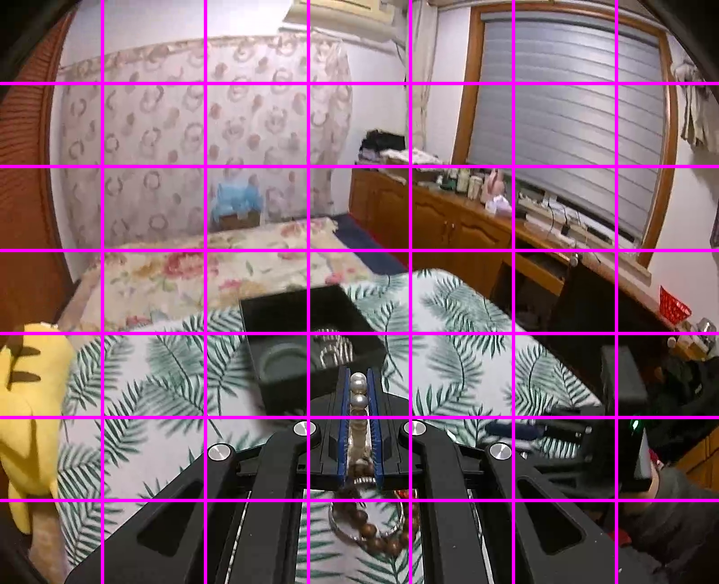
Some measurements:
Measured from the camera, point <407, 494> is 0.6 feet away.
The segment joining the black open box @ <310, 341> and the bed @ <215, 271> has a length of 2.7 feet.
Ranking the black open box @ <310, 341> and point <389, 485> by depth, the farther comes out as the black open box @ <310, 341>.
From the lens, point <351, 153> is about 6.9 feet away.
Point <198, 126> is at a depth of 4.5 feet.
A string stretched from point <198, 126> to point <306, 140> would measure 2.7 feet.
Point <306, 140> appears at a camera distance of 6.0 feet.
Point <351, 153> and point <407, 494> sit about 7.9 feet from each other.
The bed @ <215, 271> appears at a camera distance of 3.2 feet.
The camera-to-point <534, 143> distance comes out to 4.1 feet.
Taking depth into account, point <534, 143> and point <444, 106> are 2.6 feet apart.
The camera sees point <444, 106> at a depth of 5.4 feet.
